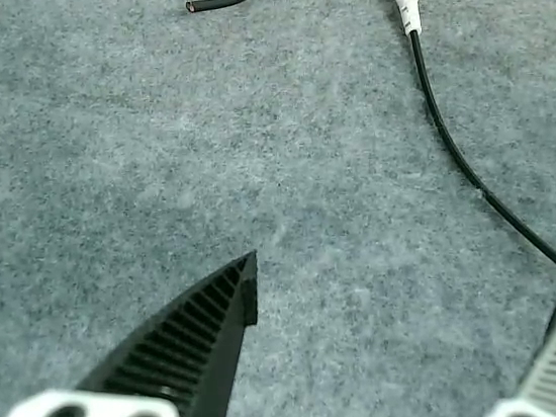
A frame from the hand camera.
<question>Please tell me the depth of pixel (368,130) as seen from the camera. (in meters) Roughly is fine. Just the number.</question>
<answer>0.20</answer>
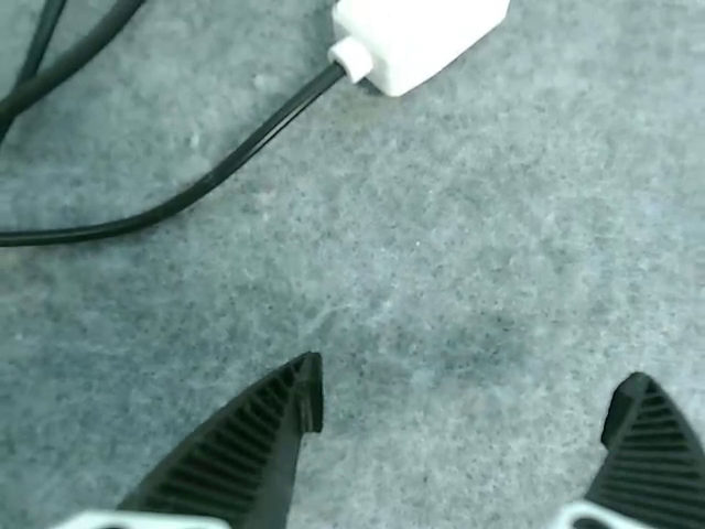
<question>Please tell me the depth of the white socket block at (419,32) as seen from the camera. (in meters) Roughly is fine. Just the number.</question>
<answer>0.13</answer>
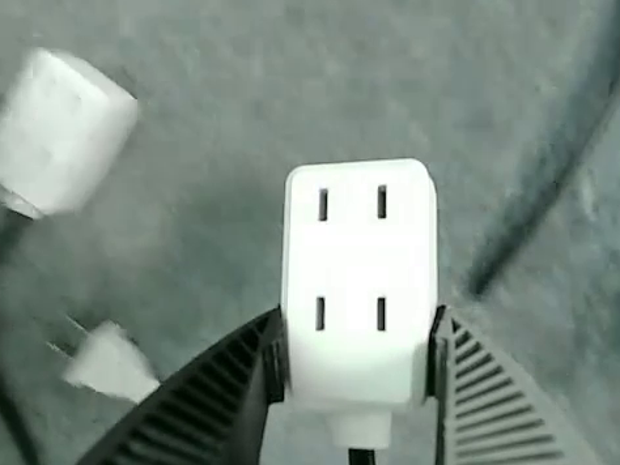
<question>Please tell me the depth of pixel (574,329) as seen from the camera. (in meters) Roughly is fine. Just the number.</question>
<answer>0.18</answer>
